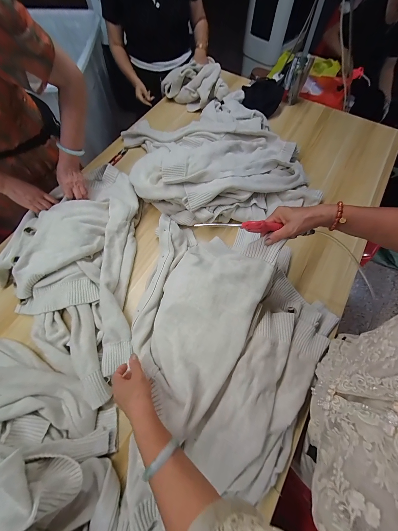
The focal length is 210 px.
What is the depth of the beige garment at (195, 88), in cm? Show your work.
Edge pixels: (162, 94), (221, 68)
Actual size ≈ 27.7 cm
Size in the image = sqrt((221 - 162)^2 + (94 - 68)^2) = 64 px
Distance from the camera = focal length * actual size / size in the image = 210 * 27.7 / 64 = 90.9 cm
